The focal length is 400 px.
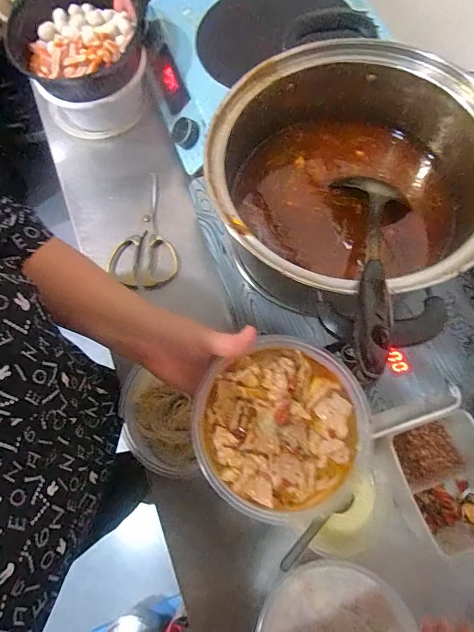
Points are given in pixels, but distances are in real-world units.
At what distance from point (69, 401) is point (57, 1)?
23.35 inches

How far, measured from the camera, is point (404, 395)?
17.33 inches

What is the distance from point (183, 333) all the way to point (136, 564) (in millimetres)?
991

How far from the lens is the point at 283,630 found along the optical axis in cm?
37.2

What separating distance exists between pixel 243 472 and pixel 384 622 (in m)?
0.199

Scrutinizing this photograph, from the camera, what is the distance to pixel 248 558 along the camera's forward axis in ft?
1.481

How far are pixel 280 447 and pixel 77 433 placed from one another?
0.173 meters

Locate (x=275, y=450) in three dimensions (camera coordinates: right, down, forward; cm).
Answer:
(3.1, 10.9, 33.3)

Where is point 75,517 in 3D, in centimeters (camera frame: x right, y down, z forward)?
(-13.2, 16.4, 32.6)

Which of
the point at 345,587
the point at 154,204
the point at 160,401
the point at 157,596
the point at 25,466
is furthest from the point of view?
the point at 157,596

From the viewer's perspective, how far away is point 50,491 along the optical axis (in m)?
0.300

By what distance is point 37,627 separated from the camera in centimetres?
27.3

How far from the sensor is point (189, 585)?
457 millimetres

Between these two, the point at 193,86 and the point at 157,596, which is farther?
the point at 157,596

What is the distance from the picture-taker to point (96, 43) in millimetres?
546

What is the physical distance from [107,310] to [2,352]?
0.111 m

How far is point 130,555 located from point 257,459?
97.3 cm

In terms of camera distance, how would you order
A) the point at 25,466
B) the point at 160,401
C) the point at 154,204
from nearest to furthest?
1. the point at 25,466
2. the point at 160,401
3. the point at 154,204

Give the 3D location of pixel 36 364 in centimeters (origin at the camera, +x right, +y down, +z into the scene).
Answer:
(-15.0, 3.6, 29.6)

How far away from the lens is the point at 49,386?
0.308 m

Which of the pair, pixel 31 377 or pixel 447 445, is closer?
pixel 31 377

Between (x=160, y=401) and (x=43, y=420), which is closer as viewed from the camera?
(x=43, y=420)

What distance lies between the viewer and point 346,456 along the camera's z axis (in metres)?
0.328
